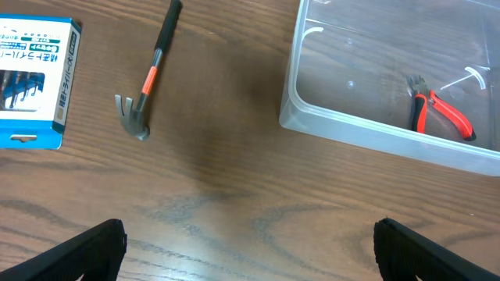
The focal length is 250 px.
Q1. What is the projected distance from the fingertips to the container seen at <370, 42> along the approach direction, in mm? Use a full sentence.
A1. The approach depth from the fingertips to the container seen at <370, 42> is about 307 mm.

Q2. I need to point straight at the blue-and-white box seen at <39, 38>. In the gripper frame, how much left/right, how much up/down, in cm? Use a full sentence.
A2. It's 23.4 cm to the left and 5.1 cm up in the gripper's frame.

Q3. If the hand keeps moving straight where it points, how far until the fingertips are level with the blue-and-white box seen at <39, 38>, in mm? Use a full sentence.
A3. The forward offset of the blue-and-white box seen at <39, 38> from the gripper's fingertips along the gripper's axis is 227 mm.

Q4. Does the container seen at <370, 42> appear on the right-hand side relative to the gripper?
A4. Yes

